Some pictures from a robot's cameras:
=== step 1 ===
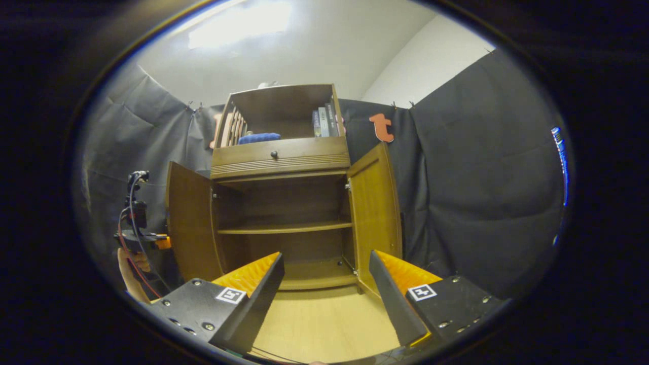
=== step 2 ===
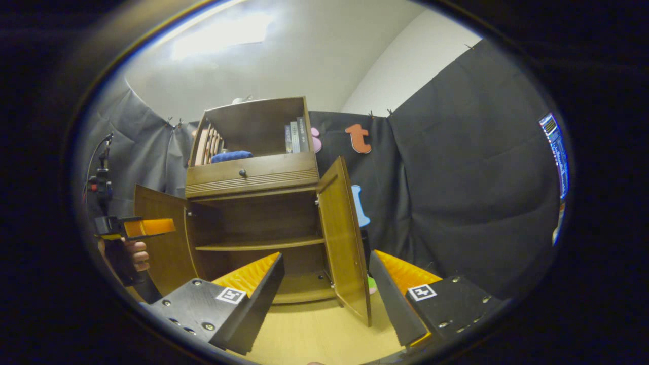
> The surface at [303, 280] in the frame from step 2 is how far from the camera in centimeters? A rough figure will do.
75 cm
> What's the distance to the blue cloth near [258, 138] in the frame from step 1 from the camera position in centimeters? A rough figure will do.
60 cm
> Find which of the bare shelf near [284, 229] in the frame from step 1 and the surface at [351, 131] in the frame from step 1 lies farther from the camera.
the surface at [351, 131] in the frame from step 1
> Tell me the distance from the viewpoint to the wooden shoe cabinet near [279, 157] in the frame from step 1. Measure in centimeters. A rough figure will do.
58 cm
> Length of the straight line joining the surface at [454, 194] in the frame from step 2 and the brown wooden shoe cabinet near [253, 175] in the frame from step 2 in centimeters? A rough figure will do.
105 cm
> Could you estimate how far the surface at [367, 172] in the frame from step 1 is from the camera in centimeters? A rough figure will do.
43 cm
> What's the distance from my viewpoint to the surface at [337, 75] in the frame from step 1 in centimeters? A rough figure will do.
187 cm
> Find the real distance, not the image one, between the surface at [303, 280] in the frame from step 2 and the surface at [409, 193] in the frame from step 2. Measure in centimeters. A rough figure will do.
99 cm
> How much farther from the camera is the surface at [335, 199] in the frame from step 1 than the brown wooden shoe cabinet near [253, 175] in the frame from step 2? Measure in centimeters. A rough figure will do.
39 cm
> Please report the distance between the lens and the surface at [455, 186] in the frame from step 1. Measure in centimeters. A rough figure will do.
82 cm
